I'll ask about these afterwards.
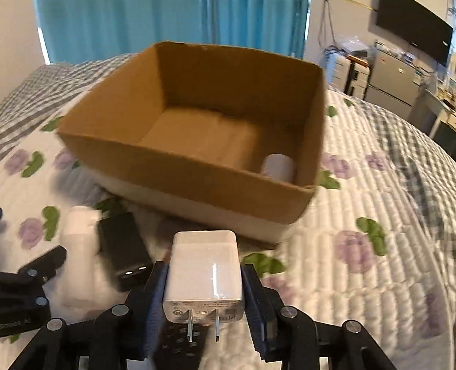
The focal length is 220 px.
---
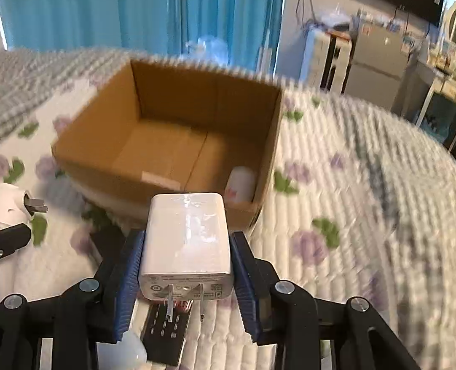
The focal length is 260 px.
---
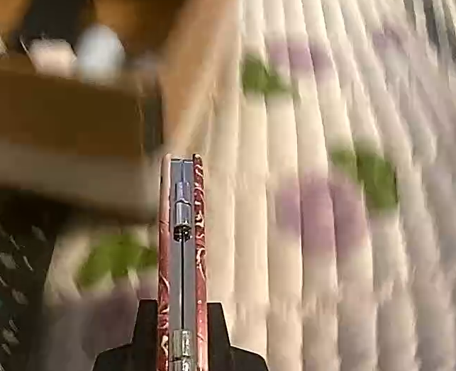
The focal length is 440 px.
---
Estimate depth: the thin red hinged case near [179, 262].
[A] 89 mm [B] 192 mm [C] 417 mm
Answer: A
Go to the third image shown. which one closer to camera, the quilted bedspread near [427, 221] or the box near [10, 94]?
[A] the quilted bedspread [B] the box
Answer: B
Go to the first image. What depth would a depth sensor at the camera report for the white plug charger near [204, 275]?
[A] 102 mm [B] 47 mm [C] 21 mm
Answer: A
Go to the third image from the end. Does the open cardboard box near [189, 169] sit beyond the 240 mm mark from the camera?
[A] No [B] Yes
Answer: A
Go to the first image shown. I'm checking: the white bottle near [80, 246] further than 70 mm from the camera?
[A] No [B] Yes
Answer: B
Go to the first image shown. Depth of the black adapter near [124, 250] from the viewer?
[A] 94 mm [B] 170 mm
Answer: B
